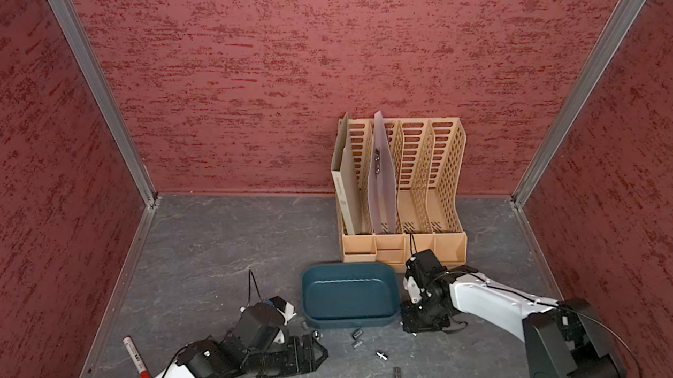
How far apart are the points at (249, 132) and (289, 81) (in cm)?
19.8
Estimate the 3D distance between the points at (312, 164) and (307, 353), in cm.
64.6
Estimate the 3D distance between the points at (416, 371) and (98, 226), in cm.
86.0
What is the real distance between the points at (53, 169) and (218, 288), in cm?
45.7
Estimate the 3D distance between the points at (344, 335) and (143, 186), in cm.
78.5
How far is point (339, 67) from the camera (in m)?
0.933
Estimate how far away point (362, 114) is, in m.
1.039
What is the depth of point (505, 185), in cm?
124.4
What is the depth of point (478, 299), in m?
0.621
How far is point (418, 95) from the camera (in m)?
0.991
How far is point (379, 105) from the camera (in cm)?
101.9
